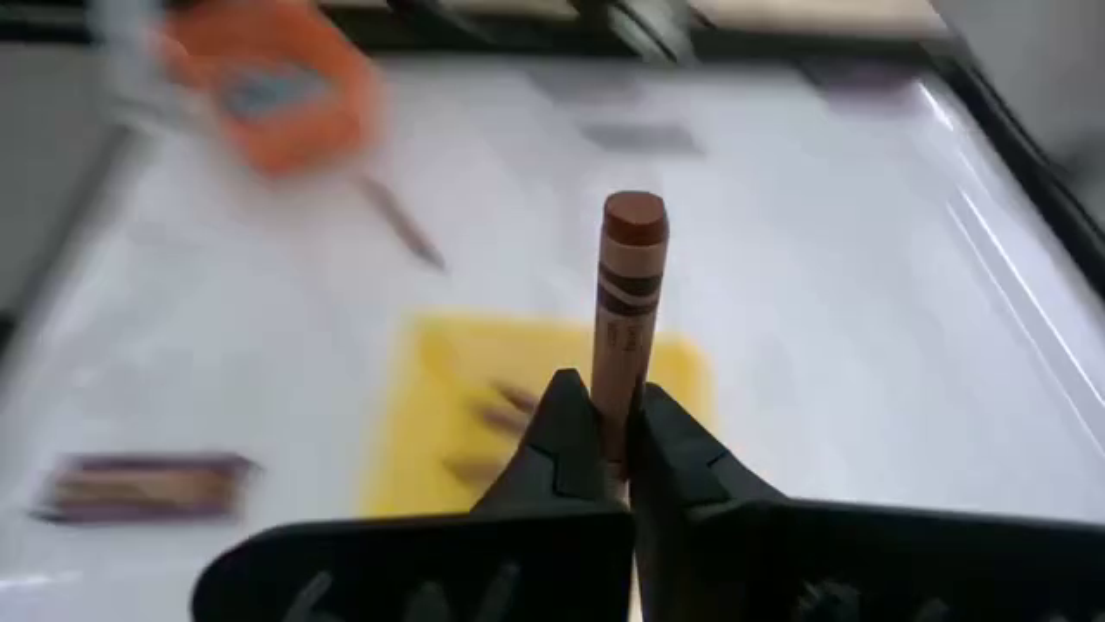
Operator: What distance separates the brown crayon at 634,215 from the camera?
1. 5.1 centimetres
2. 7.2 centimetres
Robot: 2. 7.2 centimetres
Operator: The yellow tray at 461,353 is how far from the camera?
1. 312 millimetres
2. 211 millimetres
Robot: 1. 312 millimetres
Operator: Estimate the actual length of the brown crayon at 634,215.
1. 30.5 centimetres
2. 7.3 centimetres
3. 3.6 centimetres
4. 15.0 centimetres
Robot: 3. 3.6 centimetres
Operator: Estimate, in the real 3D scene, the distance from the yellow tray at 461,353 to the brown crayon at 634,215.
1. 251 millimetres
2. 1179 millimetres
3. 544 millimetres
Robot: 1. 251 millimetres
